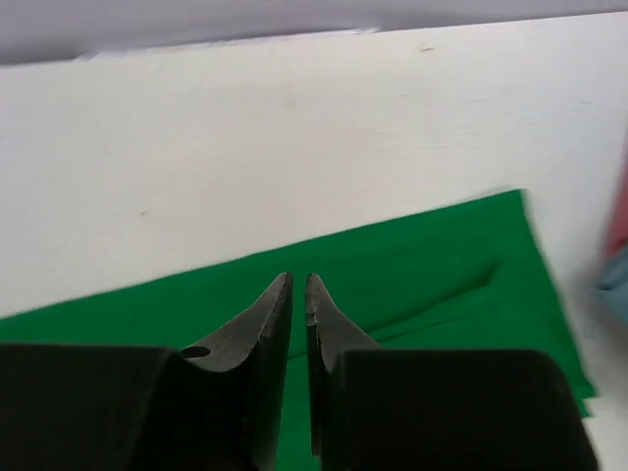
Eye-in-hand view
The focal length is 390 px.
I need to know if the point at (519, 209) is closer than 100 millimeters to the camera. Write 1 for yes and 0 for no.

0

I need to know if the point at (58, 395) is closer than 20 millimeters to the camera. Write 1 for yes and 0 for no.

0

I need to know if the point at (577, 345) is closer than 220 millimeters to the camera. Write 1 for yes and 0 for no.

0

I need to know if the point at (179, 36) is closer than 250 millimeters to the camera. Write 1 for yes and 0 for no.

0

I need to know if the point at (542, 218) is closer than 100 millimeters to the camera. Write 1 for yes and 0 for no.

0

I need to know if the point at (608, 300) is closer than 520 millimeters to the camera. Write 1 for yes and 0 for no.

1

